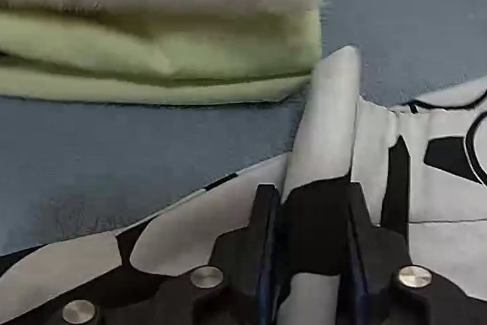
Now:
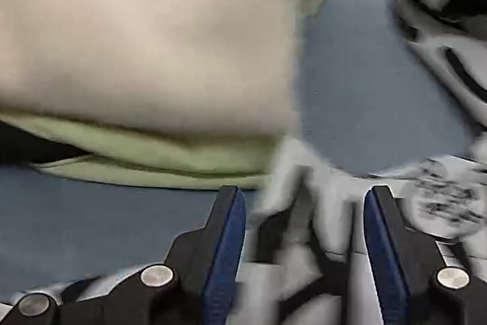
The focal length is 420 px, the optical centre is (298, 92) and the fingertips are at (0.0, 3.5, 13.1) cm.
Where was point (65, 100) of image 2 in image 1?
out of view
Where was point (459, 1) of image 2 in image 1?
out of view
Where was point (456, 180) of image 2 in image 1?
out of view
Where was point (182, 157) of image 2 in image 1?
[136, 53]
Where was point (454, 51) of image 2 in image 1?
out of view
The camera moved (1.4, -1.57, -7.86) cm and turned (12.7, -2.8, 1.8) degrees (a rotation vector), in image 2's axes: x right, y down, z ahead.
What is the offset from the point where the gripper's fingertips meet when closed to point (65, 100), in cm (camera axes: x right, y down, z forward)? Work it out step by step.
In image 1: out of view, so can't triangulate
Estimated depth ≈ 19.0 cm
Right of the camera ≈ -11.9 cm
Down from the camera ≈ 0.4 cm
From the fingertips = (right, down, depth) - fingertips = (-11.9, 0.4, 19.0) - (0.0, 3.5, 13.1) = (-11.9, -3.1, 5.9) cm
Is that point where the fingertips would close? no
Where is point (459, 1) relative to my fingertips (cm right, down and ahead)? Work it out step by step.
In image 1: out of view, so can't triangulate
Estimated depth ≈ 28.1 cm
Right of the camera ≈ 11.5 cm
Down from the camera ≈ -6.5 cm
From the fingertips = (right, down, depth) - fingertips = (11.5, -6.5, 28.1) - (0.0, 3.5, 13.1) = (11.5, -10.0, 15.0) cm
Is that point where the fingertips would close? no
